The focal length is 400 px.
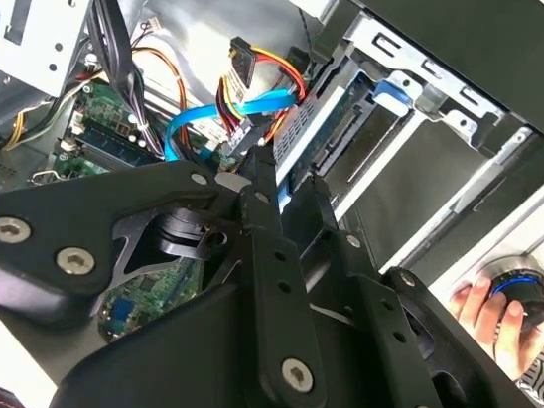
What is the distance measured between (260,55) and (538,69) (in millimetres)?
130

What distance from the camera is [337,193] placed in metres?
0.217

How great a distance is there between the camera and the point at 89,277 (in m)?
0.065

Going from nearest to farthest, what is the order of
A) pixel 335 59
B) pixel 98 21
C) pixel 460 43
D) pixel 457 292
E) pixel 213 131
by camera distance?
pixel 460 43
pixel 98 21
pixel 335 59
pixel 213 131
pixel 457 292

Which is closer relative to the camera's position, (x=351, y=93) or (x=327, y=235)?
(x=327, y=235)

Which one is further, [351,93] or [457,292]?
[457,292]

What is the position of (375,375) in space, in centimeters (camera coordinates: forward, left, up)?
(7.6, -2.0, -3.3)

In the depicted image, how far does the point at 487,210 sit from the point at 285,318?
164 millimetres

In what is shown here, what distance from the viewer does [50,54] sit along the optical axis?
0.557ft

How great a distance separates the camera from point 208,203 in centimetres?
11.2

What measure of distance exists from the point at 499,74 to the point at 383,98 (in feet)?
0.153

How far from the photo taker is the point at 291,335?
7.0 centimetres

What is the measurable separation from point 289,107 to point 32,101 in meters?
0.155

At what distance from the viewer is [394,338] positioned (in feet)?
0.273

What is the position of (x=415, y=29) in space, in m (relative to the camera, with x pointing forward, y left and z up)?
(0.155, -0.056, 0.068)

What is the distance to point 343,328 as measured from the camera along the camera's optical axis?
89mm

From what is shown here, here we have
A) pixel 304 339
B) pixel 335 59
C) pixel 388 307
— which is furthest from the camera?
pixel 335 59

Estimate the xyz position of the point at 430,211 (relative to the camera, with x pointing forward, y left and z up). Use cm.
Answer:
(24.9, -9.9, -0.5)

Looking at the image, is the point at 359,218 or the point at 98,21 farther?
the point at 359,218

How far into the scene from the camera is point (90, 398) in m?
0.051

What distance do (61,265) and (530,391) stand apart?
2.949 ft

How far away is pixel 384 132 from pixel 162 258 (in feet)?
0.451

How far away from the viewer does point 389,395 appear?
70mm
